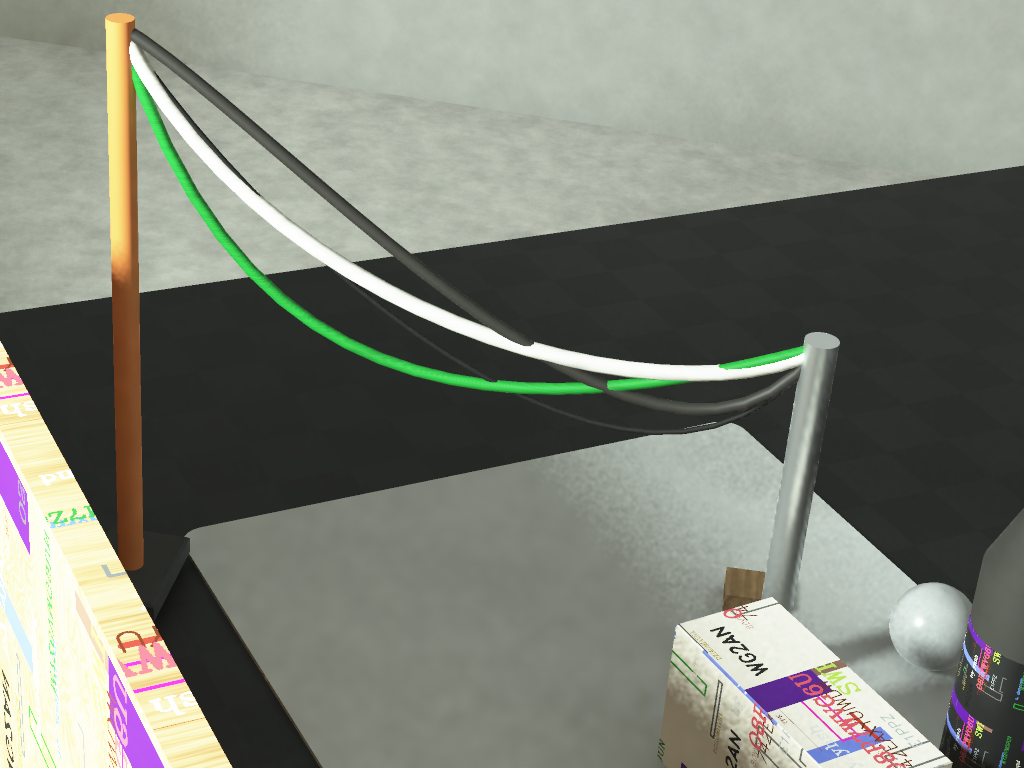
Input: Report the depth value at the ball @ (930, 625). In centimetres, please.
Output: About 128 centimeters.
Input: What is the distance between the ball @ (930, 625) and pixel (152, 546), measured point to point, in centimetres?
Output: About 51 centimeters.
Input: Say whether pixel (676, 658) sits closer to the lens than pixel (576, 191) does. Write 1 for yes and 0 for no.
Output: 1
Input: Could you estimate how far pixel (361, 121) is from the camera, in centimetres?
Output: About 421 centimeters.
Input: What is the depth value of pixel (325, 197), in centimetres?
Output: About 118 centimeters.
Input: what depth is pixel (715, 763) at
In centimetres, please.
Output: About 116 centimeters.
